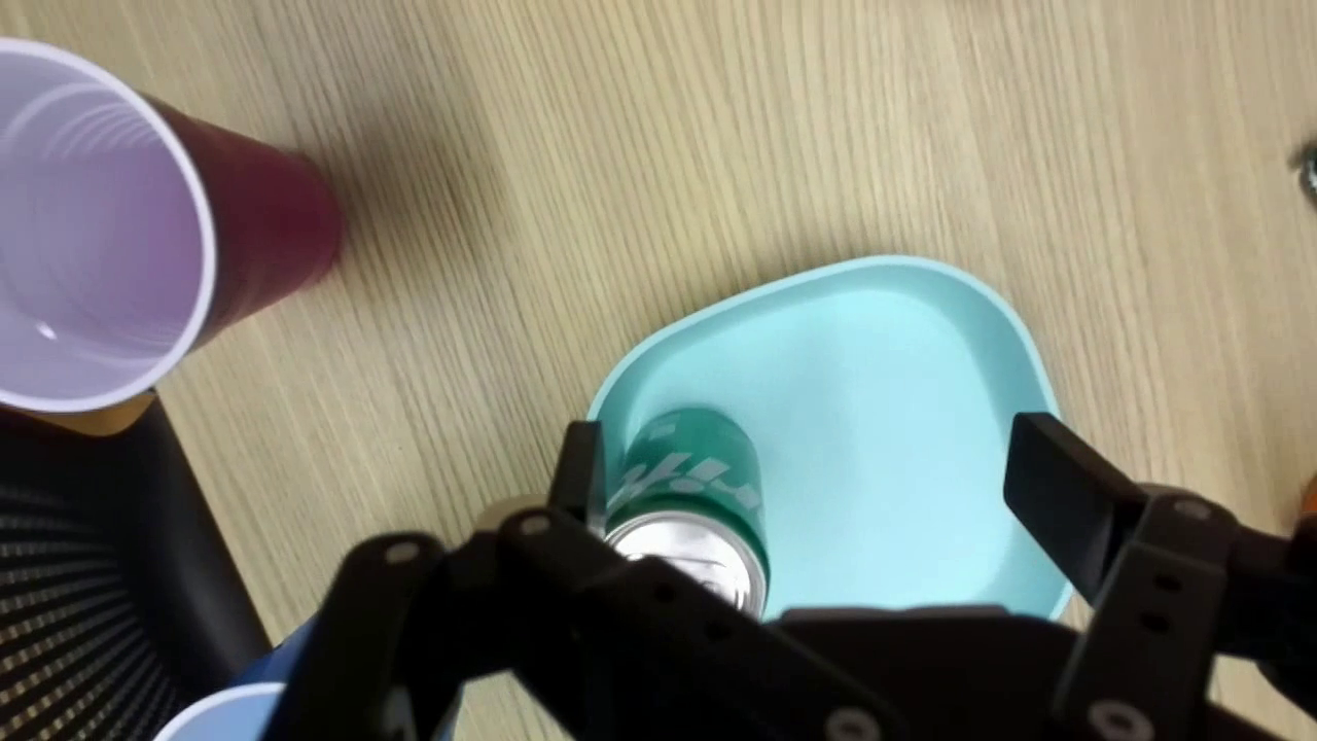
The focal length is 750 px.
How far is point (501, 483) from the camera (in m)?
0.33
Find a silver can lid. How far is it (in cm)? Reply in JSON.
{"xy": [687, 538], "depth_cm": 21.3}
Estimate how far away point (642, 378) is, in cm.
31.2
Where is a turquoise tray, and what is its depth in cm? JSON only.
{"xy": [866, 361], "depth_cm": 31.3}
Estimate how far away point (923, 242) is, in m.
0.30
